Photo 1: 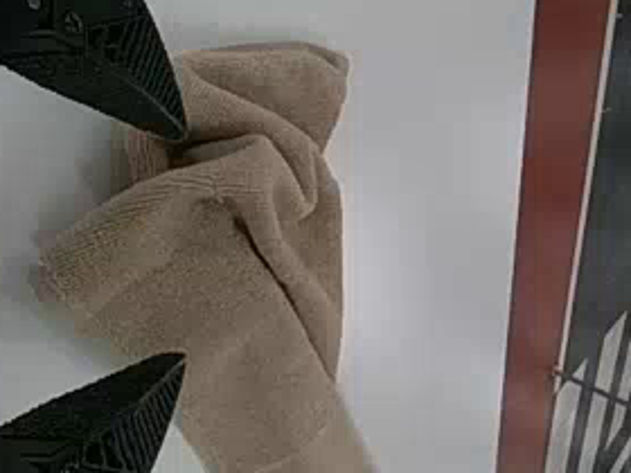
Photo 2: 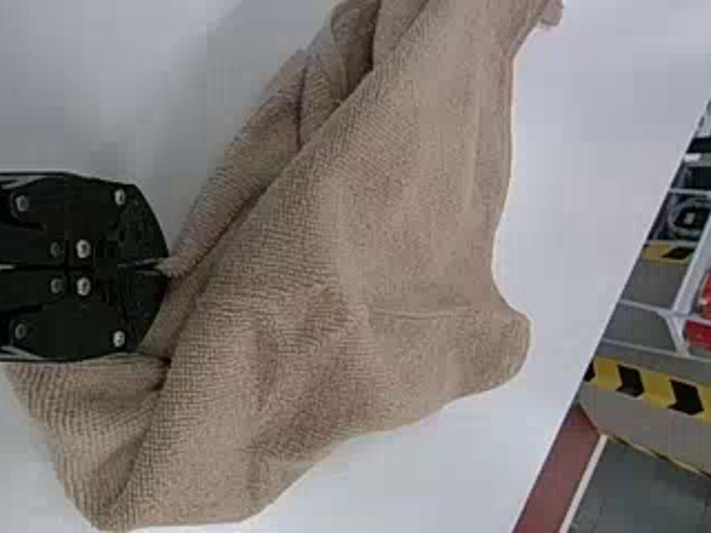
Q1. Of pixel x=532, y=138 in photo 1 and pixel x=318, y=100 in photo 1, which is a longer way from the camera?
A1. pixel x=532, y=138 in photo 1

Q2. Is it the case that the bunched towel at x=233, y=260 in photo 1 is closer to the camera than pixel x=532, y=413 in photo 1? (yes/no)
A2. yes

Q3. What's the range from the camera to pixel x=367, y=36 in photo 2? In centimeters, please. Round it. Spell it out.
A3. twenty-four centimetres

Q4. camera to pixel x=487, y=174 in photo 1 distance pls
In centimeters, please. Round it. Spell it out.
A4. fifty-one centimetres

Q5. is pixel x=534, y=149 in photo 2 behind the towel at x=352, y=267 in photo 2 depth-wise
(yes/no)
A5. yes

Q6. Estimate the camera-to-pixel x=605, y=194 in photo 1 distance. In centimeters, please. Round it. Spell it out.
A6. three hundred eleven centimetres

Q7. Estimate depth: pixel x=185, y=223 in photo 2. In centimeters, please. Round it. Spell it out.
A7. twenty-one centimetres

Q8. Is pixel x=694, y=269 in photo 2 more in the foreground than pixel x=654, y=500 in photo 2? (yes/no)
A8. yes

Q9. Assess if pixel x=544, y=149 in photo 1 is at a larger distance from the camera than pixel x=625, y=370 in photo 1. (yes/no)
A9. no

